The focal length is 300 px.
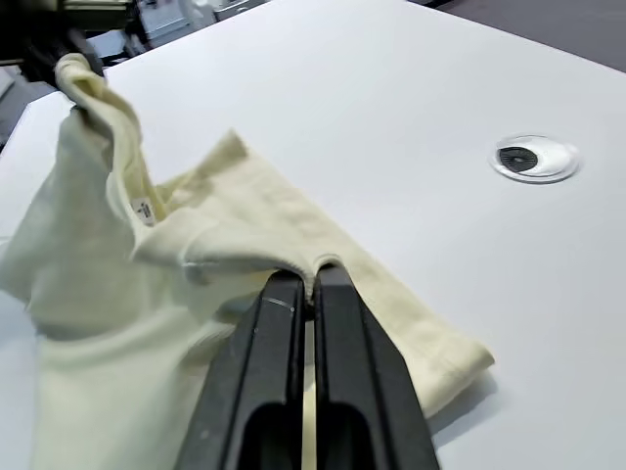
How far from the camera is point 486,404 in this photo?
0.147 m

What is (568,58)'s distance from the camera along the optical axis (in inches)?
12.84

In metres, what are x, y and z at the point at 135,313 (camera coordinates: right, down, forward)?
(-0.127, 0.044, 0.211)

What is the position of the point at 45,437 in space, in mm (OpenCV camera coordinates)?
(-165, 114, 178)

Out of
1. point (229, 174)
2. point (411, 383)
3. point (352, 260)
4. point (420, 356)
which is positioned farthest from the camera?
point (229, 174)

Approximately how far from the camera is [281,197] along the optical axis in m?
0.272

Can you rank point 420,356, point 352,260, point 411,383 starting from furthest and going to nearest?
1. point 352,260
2. point 420,356
3. point 411,383

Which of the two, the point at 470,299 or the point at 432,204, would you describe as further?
the point at 432,204

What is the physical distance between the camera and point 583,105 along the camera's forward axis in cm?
27.5

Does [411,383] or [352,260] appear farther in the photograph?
[352,260]

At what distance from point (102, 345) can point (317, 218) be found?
18.1 centimetres

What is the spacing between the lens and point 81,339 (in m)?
0.215

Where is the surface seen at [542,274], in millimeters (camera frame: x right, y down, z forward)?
(141, 14, 183)

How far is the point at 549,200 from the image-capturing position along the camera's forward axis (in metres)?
0.217

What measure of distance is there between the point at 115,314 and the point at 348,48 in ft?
1.589

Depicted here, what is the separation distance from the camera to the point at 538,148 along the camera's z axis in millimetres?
252

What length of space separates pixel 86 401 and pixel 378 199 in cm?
25.2

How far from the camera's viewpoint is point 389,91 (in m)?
0.363

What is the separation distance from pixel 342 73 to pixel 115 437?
459 mm

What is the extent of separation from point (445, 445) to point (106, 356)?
215 mm

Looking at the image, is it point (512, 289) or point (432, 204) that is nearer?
point (512, 289)

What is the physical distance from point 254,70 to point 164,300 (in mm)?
434

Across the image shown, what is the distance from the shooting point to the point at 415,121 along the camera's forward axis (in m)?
0.313
